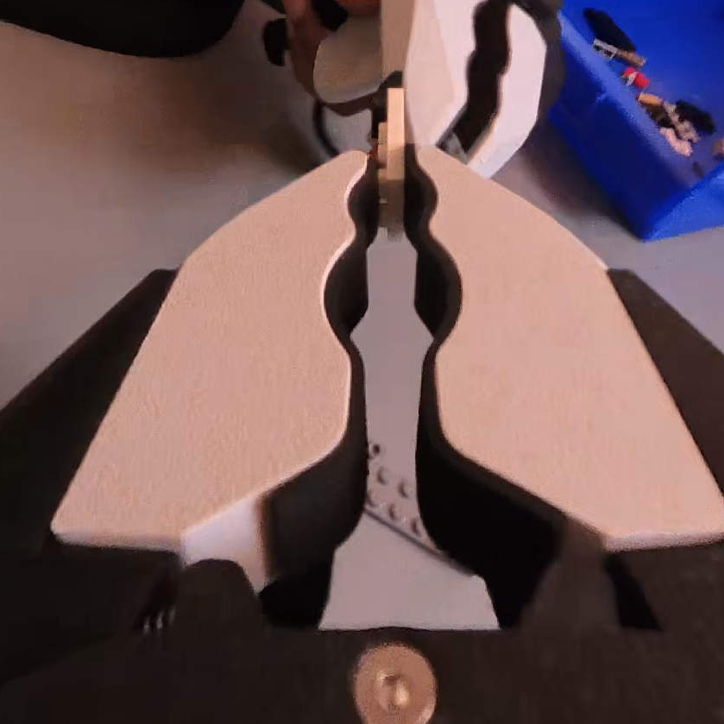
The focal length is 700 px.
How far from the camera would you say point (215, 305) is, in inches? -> 3.6 inches
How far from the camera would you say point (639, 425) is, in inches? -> 3.0 inches
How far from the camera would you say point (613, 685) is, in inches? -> 2.2 inches
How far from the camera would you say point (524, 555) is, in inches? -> 2.9 inches
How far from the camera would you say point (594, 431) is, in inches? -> 3.0 inches
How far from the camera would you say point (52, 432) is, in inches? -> 3.1 inches
